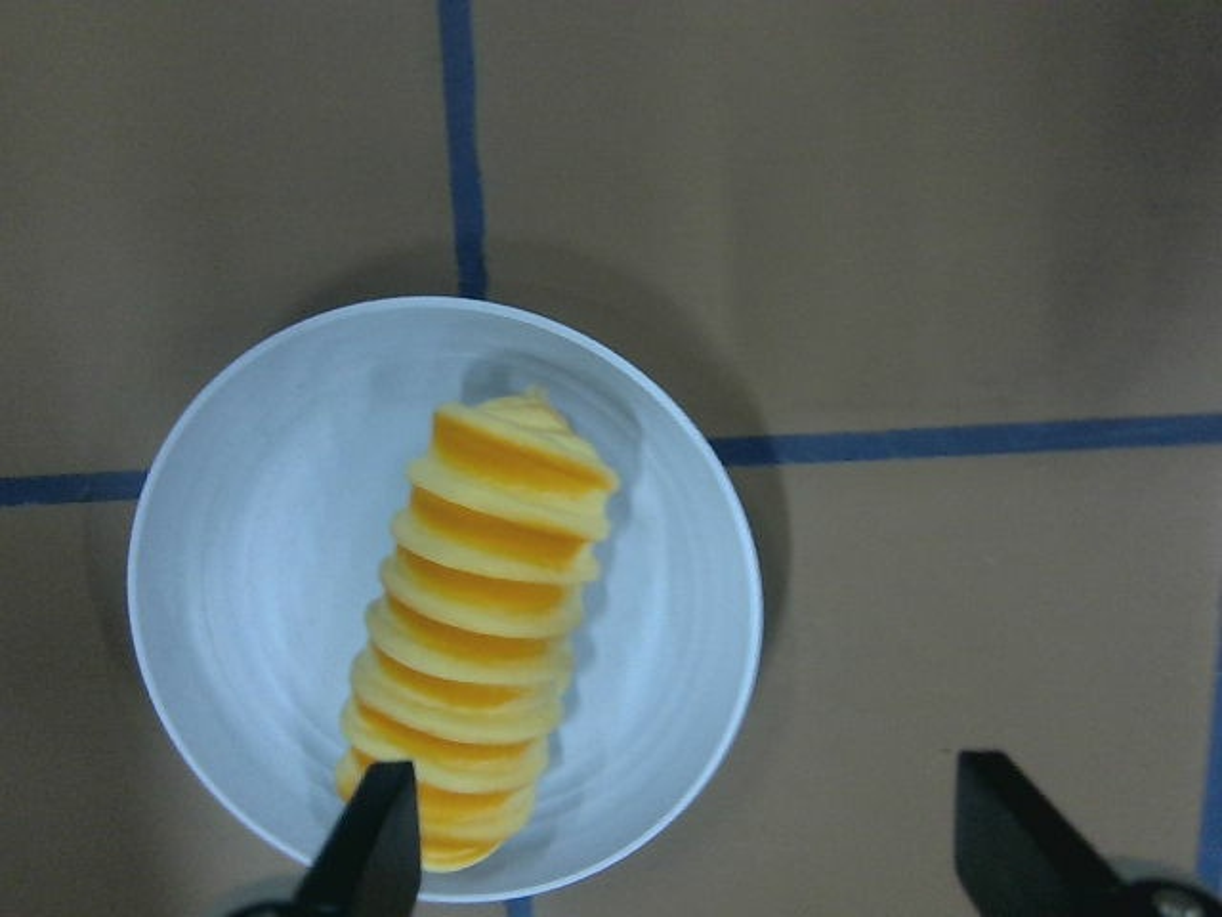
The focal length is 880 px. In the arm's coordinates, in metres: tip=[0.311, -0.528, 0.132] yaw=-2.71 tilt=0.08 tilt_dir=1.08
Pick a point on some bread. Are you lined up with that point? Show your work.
Bread: pixel (480, 602)
Where the gripper would land: (679, 581)
Error right in the picture ≈ -0.057 m
Error up in the picture ≈ 0.005 m, ignoring height (the point only appears below the landing spot because of the viewpoint)
Picture right, in the arm's axes = (cos(yaw), sin(yaw)) = (cos(-2.71), sin(-2.71)) = (-0.908, -0.418)
Picture up, in the arm's axes = (-sin(yaw), cos(yaw)) = (0.418, -0.908)
Move = error right · picture right + error up · picture up = -0.057 · (-0.908, -0.418) + 0.005 · (0.418, -0.908) = (0.054, 0.019) m
New position = tip + move = (0.311, -0.528) + (0.054, 0.019) = (0.365, -0.509) m
Distance to move = √(0.054² + 0.019²) = 0.057 m
Lined up (within 0.02 m)? 0.057 ≥ 0.02, so no
